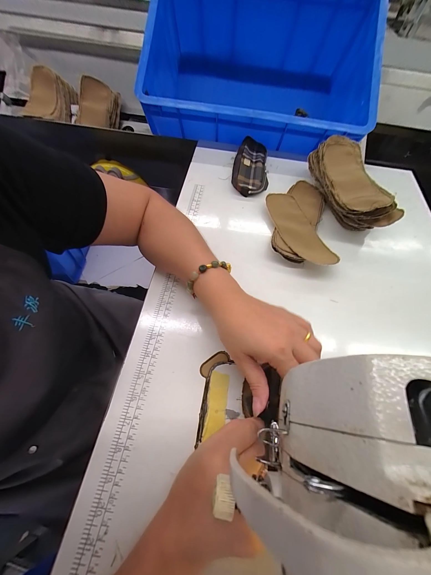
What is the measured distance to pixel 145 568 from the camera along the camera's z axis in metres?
0.164

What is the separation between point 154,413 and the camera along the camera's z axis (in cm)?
25.6

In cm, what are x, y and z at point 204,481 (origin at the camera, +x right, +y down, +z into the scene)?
(-0.9, 15.4, 16.9)

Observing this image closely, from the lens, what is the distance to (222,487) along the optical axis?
5.10 inches

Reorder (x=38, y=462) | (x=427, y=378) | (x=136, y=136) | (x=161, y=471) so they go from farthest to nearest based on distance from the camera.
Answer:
(x=136, y=136) → (x=38, y=462) → (x=161, y=471) → (x=427, y=378)

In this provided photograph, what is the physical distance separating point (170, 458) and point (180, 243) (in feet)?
0.847

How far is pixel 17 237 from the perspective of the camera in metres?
0.204

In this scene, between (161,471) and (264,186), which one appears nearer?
(161,471)

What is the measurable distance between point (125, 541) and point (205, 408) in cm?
13.4

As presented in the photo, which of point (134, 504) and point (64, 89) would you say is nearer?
point (134, 504)

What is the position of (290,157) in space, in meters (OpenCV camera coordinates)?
(0.186, -0.320, 0.523)

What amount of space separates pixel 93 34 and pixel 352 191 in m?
0.940

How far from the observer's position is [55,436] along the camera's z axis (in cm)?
33.6

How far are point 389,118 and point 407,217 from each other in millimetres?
548

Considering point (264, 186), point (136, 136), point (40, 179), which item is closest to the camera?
point (40, 179)

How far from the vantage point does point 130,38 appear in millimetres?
660

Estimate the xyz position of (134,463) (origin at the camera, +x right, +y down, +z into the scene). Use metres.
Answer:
(-0.088, 0.192, 0.232)

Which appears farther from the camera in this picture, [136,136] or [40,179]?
[136,136]

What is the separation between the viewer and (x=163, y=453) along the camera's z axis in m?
0.238

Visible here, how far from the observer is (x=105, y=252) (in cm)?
77.3

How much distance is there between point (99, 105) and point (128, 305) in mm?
582

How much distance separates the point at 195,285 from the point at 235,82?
0.736m

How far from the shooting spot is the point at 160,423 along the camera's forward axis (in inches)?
9.89
